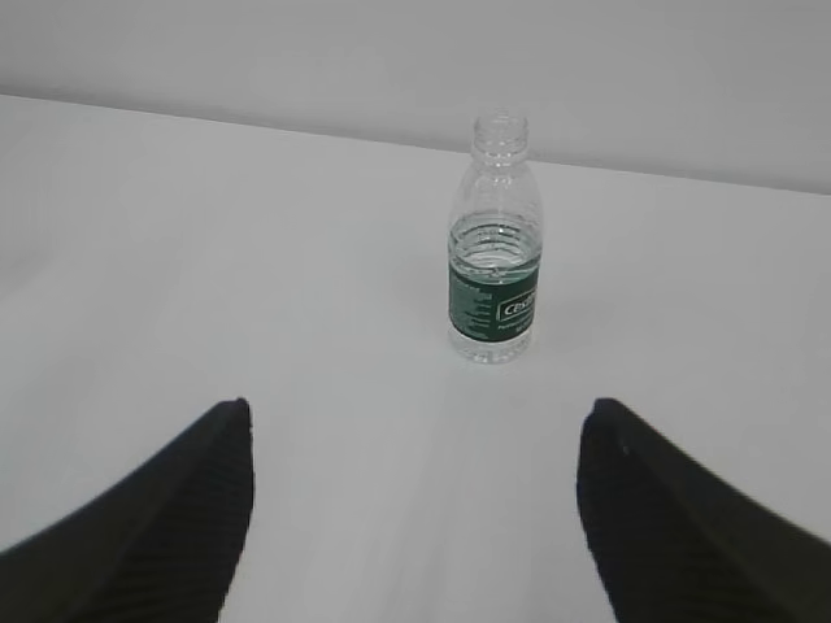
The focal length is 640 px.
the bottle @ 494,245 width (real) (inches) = 2.2
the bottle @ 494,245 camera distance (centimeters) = 37.6
